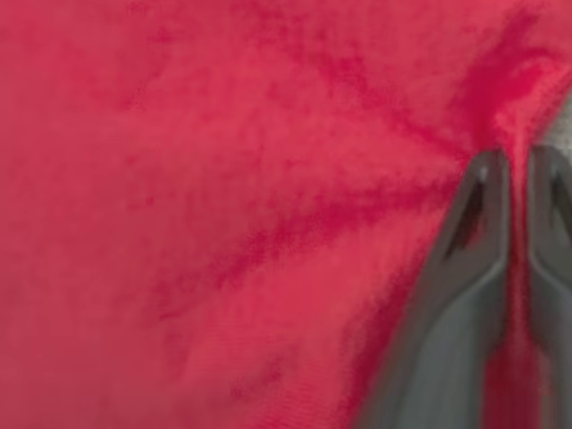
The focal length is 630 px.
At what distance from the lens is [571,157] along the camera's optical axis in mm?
92

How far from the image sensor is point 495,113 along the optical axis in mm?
96

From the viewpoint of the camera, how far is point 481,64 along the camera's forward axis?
0.094 metres

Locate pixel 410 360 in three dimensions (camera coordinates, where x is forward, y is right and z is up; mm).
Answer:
(68, 13, -15)

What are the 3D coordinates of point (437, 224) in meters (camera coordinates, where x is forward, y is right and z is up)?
(0.097, 0.023, -0.002)

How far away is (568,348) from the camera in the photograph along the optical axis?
0.210 feet

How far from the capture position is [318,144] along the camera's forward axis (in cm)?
10.7

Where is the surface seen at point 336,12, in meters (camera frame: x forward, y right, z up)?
(0.102, 0.007, 0.032)

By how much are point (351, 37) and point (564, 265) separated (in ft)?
0.173

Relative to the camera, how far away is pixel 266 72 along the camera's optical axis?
112 mm

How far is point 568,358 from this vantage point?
6.3cm

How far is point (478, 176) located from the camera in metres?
0.089

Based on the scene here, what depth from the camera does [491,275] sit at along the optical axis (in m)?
0.074
